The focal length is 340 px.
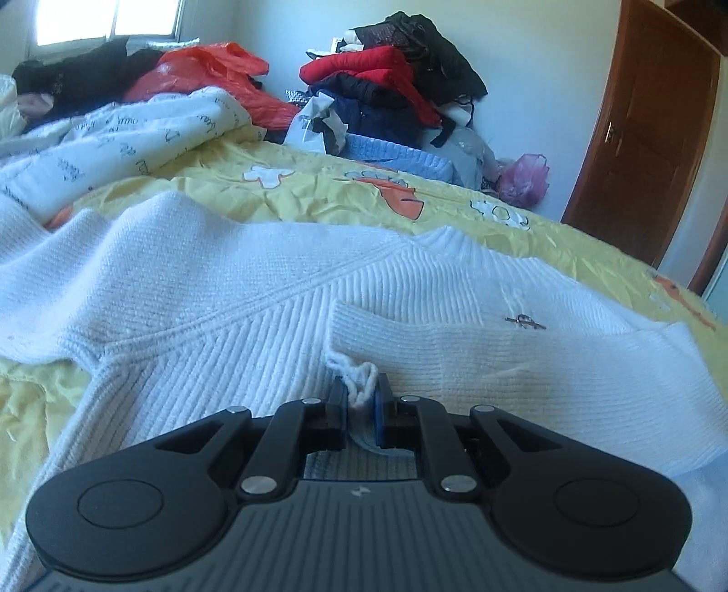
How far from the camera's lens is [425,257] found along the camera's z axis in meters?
0.276

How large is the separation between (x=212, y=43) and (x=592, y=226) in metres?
2.953

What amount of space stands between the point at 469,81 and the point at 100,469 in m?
2.153

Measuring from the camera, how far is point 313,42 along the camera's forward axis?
1.807 meters

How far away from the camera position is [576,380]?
0.173 meters

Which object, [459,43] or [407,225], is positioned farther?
[459,43]

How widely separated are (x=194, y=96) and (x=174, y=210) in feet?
1.128

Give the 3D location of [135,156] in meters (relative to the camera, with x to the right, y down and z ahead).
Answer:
(-0.244, -0.160, 0.291)

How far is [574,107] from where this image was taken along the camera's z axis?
1.531 meters

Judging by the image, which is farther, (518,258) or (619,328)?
(518,258)

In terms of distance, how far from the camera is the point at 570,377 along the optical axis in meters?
0.174

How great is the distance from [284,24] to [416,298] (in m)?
2.567

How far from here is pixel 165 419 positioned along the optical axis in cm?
11.0

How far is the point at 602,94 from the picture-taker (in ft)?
4.613

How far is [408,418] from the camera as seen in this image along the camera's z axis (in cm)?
9.6

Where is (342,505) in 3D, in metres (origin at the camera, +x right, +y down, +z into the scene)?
(-0.003, 0.037, 0.054)

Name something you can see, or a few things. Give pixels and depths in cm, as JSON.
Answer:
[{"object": "white knit sweater", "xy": [273, 291], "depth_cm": 17.6}, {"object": "folded sleeve", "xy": [523, 359], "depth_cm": 18.1}, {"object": "yellow bedspread", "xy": [318, 186], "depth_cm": 35.6}]
